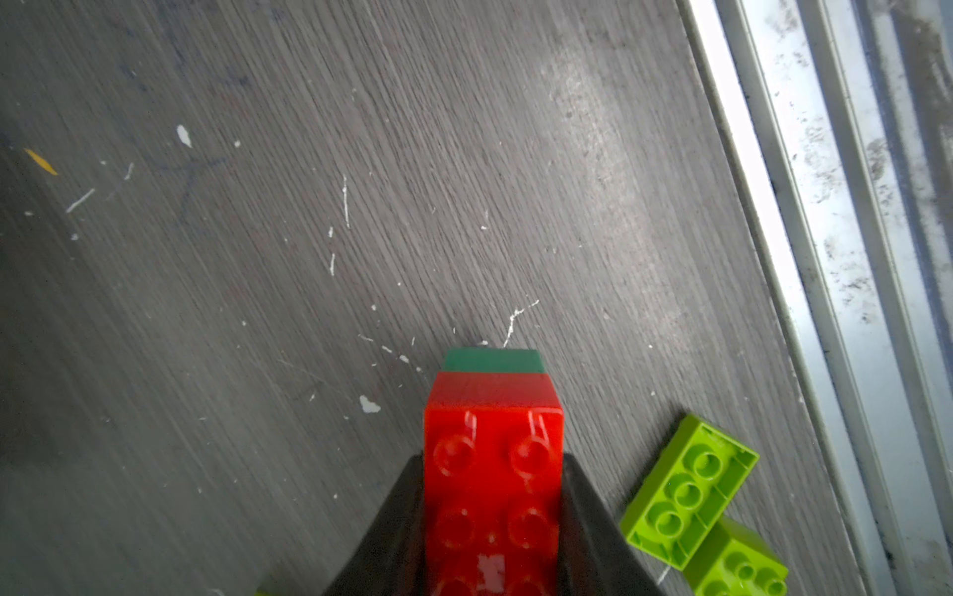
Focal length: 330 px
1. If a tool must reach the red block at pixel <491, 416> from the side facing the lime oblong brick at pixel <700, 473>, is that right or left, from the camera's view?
right
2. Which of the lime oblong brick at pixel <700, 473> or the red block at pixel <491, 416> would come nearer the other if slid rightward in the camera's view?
the red block
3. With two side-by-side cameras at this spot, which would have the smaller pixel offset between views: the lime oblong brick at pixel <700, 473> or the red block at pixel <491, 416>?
the lime oblong brick
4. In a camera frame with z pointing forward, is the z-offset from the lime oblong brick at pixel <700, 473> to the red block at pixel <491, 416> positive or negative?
negative
